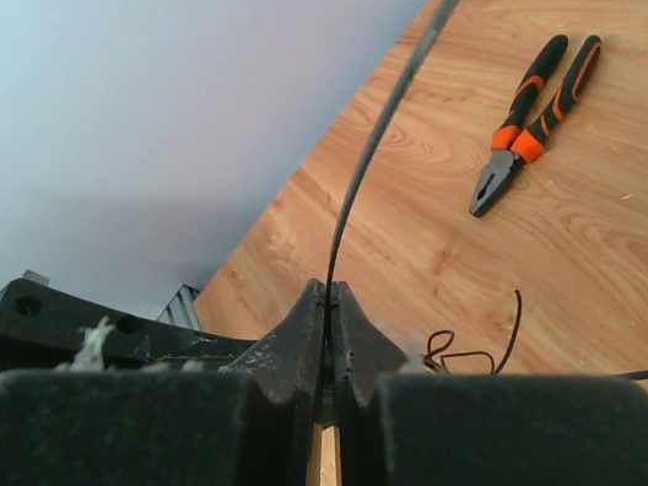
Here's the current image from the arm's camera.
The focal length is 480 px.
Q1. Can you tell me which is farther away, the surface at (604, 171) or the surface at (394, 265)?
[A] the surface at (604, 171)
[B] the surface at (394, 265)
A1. B

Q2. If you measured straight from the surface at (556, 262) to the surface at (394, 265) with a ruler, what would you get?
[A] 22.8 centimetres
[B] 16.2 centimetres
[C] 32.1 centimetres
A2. B

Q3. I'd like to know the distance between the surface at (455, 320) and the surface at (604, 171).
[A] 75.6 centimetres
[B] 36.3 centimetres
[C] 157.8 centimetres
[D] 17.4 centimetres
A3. D

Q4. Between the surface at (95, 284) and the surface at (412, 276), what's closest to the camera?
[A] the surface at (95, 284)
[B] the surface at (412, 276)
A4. B

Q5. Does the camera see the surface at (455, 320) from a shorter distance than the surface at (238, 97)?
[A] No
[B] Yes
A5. B

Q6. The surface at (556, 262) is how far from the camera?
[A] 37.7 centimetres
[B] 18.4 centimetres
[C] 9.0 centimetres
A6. A

